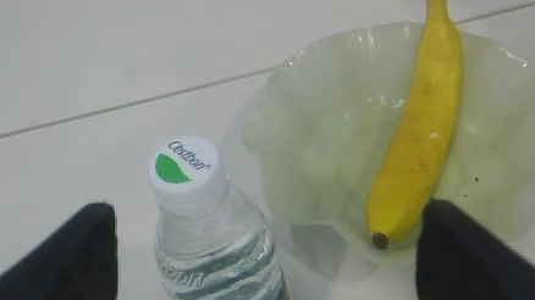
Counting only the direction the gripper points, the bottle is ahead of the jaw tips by 13 centimetres.
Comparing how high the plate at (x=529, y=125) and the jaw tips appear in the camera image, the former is higher.
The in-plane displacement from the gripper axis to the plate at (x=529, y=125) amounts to 19 centimetres to the right and 10 centimetres down.
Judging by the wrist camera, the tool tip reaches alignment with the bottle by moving down.
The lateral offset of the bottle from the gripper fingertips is 2 centimetres to the left.
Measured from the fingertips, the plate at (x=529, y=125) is 35 centimetres away.
